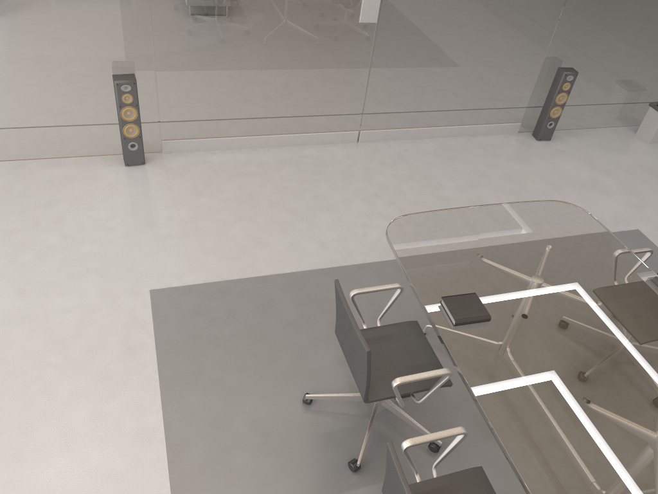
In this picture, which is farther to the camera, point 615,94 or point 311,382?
point 615,94

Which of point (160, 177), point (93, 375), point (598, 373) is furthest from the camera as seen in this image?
point (160, 177)

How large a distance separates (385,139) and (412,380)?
324 cm

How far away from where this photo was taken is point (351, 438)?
9.42ft

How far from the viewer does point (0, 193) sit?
4024 millimetres

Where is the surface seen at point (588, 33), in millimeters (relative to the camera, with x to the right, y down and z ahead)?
(2359, -1933, 5172)

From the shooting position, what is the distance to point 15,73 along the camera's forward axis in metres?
3.95

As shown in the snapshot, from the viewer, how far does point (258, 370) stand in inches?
123

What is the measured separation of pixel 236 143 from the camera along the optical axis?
15.7 feet

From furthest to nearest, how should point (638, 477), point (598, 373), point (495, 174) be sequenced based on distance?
1. point (495, 174)
2. point (598, 373)
3. point (638, 477)

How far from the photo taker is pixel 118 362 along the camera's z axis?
3.06 metres

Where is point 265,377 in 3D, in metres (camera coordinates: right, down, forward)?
(-0.35, 0.71, 3.09)

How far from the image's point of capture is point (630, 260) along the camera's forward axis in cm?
308

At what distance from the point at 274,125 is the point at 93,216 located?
166cm

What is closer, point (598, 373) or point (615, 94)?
point (598, 373)

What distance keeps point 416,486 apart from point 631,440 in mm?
849

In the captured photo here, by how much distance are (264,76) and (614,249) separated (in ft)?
9.30

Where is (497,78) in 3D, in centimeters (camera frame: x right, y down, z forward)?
(153, -153, 518)

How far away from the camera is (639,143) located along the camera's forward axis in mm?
5835

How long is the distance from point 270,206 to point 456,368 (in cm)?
228

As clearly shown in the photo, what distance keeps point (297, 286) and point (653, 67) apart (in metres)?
4.47

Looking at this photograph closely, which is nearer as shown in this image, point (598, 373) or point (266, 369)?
point (598, 373)

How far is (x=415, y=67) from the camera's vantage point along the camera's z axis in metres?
4.85
